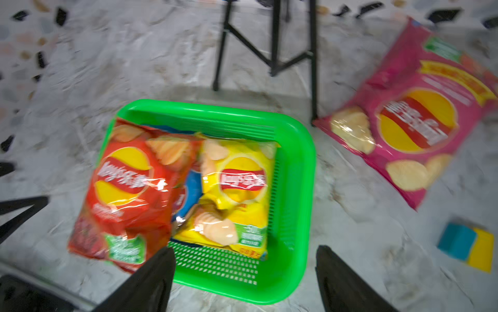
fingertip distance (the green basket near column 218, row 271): 22.9 centimetres
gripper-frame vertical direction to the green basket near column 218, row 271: down
